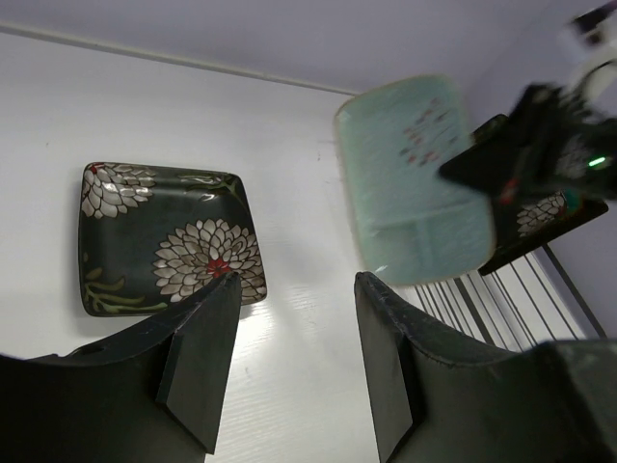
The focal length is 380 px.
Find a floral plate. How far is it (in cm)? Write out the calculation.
Location: (164, 231)
Endpoints: (78, 240), (254, 230)
Size in the image = √((254 - 78)² + (240 - 230)²) = 176 px
True size ≈ 19.3 cm
Distance = focal length × true size / size in the image = 380 × 19.3 / 176 = 41.7 cm
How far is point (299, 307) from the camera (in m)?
0.473
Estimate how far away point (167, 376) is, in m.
0.076
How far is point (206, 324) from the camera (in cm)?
10.3
